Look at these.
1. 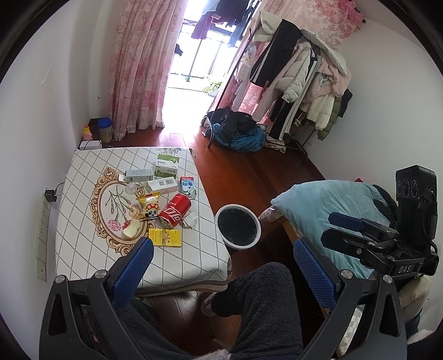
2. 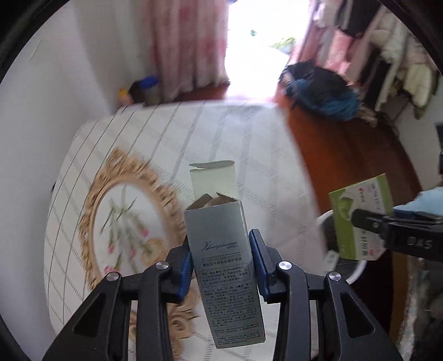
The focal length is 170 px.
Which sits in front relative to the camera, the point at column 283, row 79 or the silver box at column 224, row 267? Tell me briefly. the silver box at column 224, row 267
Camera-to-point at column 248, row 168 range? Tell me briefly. I'd estimate 0.306 meters.
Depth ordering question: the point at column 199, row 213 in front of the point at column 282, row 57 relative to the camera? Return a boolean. True
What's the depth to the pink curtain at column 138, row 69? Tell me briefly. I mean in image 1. Somewhere near 0.926 meters.
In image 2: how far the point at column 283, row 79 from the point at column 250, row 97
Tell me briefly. ~0.458 meters
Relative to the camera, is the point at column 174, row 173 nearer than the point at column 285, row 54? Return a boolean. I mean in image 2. True
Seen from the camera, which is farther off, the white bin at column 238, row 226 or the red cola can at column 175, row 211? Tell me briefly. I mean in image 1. The white bin is more distant.
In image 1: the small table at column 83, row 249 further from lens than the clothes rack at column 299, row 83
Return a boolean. False
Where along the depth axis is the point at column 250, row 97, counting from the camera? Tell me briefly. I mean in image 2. 1.091 meters from the camera.
